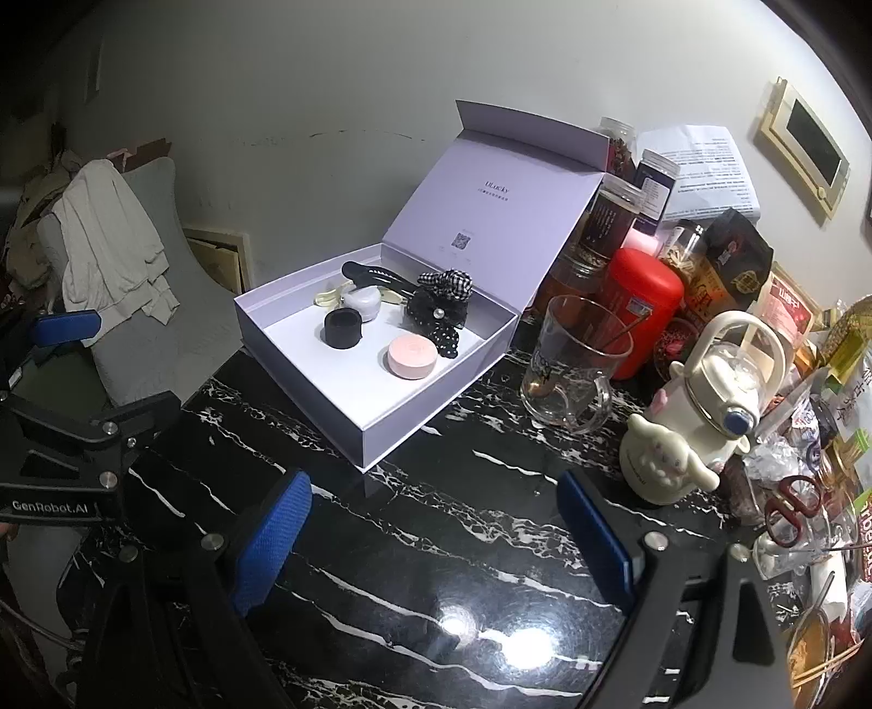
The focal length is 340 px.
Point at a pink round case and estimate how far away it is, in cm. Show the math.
Location: (413, 356)
Edges: (387, 349), (436, 365)
Apparent size = √((436 - 387)² + (365 - 349)²) = 52 px
Real size ≈ 5.3 cm
Depth = focal length × real size / apparent size = 340 × 5.3 / 52 = 34.7 cm
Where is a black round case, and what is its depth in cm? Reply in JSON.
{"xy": [344, 329], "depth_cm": 34.7}
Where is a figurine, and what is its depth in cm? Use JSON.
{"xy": [703, 404], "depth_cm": 20.1}
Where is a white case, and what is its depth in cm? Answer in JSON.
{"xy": [360, 301], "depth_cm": 37.3}
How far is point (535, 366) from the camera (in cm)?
30.9
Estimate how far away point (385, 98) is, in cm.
45.3
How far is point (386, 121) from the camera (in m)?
0.484
